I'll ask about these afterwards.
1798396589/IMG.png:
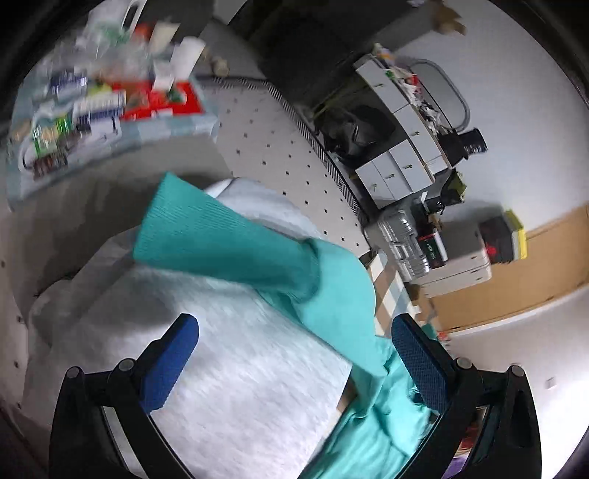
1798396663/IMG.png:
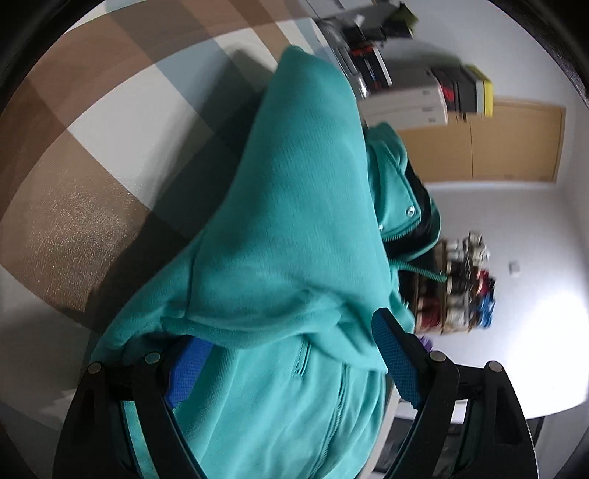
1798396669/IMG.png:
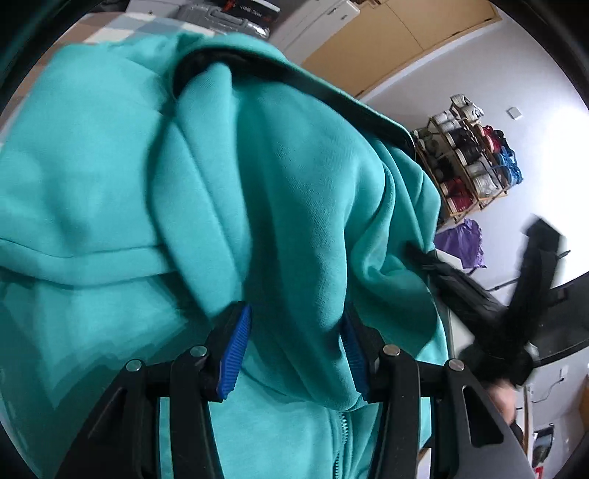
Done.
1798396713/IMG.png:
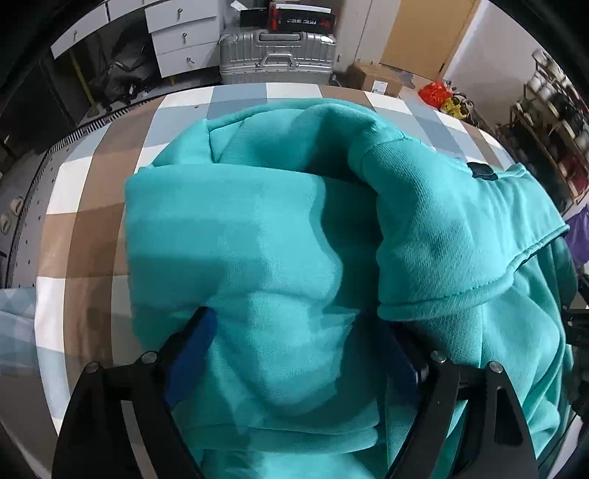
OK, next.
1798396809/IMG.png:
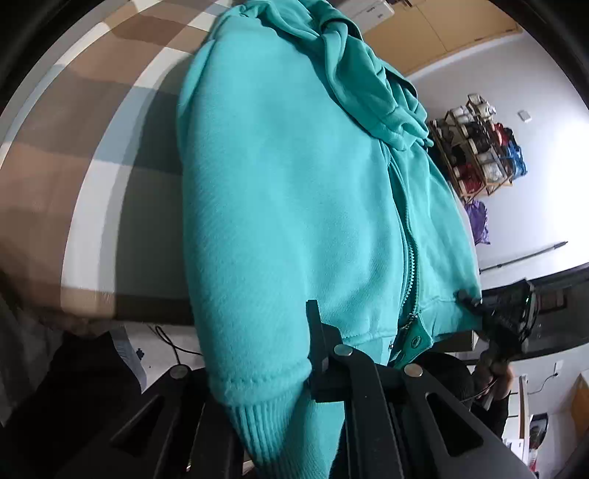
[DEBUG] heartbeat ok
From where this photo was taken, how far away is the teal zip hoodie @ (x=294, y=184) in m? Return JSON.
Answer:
{"answer_m": 0.14}
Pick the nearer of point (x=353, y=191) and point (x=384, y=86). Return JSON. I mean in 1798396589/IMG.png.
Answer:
{"answer": "point (x=384, y=86)"}
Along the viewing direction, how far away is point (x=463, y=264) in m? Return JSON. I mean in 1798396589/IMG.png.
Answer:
{"answer_m": 1.23}
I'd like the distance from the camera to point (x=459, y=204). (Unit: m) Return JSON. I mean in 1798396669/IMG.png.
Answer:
{"answer_m": 1.06}
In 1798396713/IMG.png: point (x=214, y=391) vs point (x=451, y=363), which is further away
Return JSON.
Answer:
{"answer": "point (x=214, y=391)"}
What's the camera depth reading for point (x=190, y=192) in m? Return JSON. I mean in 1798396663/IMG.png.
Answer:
{"answer_m": 0.11}
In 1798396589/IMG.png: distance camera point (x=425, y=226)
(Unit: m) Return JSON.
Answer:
{"answer_m": 1.22}
